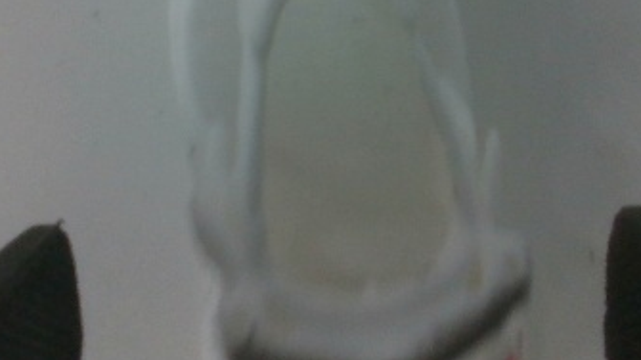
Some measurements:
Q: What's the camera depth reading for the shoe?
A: about 6.6 inches
